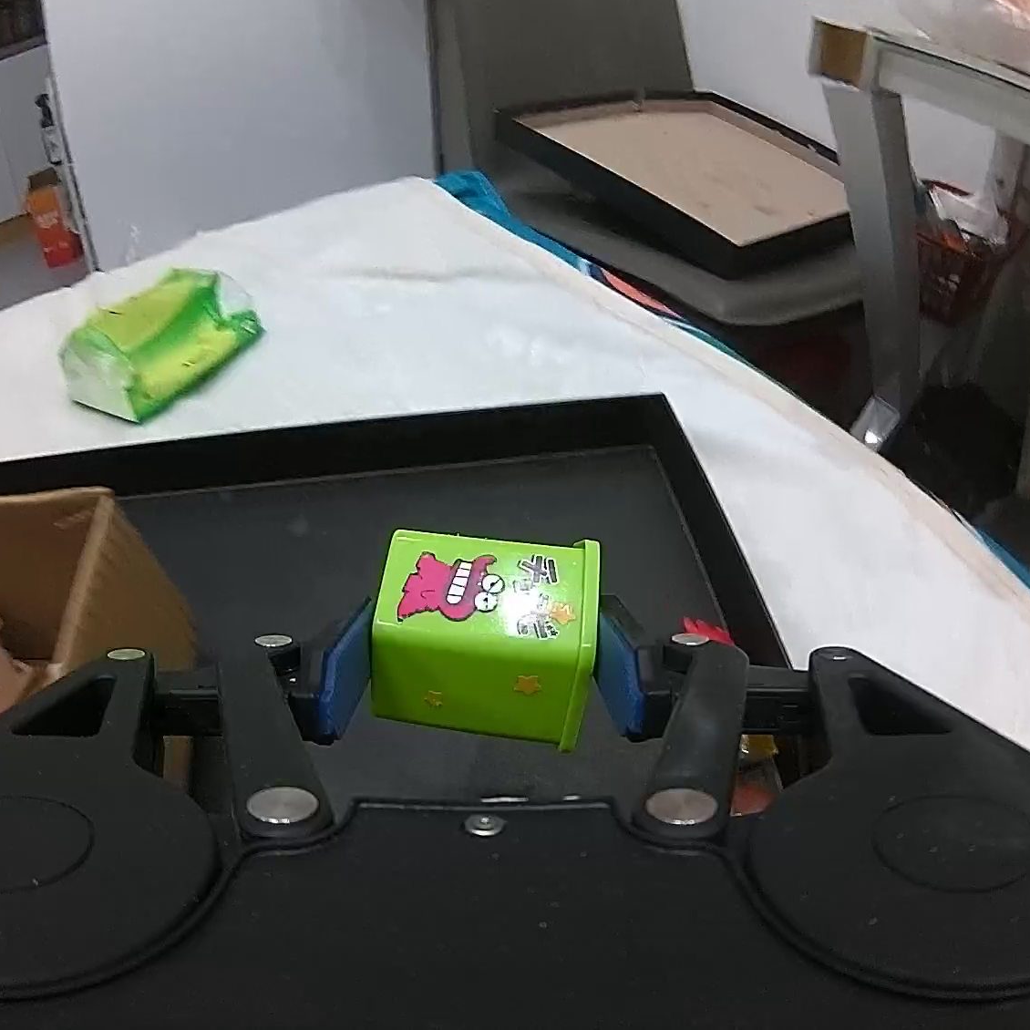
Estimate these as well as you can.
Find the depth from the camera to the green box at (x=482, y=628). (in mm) 115 millimetres
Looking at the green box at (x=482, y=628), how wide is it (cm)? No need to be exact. 4 centimetres
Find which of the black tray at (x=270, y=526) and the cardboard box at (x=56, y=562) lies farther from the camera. the black tray
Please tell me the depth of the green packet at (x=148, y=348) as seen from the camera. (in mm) 407 millimetres
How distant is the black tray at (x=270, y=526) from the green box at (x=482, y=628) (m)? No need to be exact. 0.21 metres
